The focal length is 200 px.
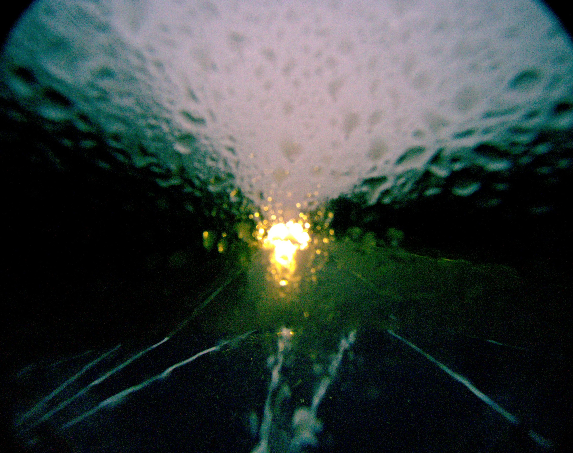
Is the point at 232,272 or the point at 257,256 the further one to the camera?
the point at 257,256

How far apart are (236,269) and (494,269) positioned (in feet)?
31.1

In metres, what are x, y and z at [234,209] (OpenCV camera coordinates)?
(-4.57, -1.64, 17.30)

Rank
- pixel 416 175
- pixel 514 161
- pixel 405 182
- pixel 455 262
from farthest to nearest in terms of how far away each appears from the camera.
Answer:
1. pixel 405 182
2. pixel 416 175
3. pixel 514 161
4. pixel 455 262

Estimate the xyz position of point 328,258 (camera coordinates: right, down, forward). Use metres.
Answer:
(2.17, 1.55, 10.61)

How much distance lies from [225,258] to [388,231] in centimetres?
1609

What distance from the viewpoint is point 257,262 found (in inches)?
383

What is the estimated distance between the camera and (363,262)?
937 centimetres

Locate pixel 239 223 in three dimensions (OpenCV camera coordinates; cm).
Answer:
(-419, -47, 1735)

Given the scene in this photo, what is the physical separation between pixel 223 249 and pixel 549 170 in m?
20.1

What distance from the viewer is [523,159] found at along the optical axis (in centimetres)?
1086

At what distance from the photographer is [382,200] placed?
79.2 ft

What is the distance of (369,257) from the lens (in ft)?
33.8

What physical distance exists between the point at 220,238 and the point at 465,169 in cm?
2132

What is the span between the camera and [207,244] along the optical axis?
651 inches

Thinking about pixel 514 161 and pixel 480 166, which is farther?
pixel 480 166

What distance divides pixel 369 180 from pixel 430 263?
71.9 ft

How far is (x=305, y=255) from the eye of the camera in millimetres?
11622

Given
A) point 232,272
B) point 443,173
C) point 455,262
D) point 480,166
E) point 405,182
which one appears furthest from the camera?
point 405,182

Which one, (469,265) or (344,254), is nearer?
(469,265)

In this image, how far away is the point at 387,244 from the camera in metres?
16.5

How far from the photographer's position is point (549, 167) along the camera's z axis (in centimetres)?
884

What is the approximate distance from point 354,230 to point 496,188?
60.3 feet
